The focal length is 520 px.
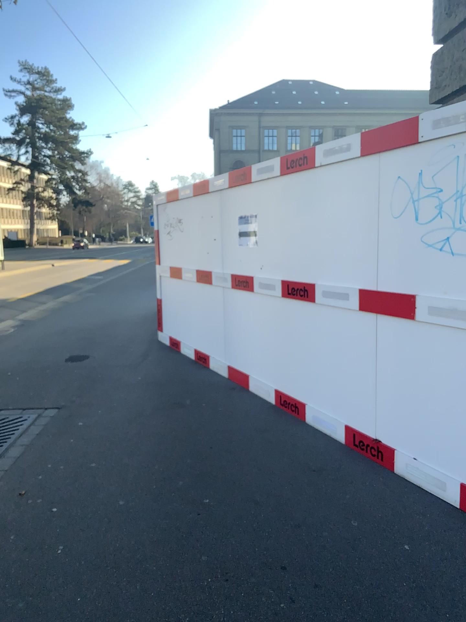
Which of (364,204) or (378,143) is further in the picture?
(364,204)

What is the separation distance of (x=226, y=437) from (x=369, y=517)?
1394 mm

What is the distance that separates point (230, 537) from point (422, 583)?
90 centimetres

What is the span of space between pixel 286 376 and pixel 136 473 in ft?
5.32

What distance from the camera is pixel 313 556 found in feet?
7.94

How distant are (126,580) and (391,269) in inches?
87.6

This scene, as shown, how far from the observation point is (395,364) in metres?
3.21

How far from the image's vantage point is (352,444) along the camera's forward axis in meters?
3.61

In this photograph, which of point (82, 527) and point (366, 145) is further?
point (366, 145)

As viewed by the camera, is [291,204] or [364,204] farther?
[291,204]

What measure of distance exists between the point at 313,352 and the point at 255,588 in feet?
6.84

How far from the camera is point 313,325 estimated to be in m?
4.03

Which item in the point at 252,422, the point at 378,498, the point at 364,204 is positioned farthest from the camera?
the point at 252,422

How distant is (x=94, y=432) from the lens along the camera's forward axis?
405 centimetres

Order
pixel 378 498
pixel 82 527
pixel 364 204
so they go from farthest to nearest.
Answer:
1. pixel 364 204
2. pixel 378 498
3. pixel 82 527

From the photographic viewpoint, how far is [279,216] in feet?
14.3

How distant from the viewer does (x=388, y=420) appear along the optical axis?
331 centimetres

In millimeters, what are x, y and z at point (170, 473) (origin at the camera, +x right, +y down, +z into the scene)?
(-396, 1079, 3307)

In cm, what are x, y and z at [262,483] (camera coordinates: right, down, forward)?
(18, 109, 314)

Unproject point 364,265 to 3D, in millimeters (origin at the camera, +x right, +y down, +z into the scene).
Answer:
(872, -259, 3428)

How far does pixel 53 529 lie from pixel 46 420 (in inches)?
69.1

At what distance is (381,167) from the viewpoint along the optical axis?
318 centimetres

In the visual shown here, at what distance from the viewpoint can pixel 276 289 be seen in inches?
177
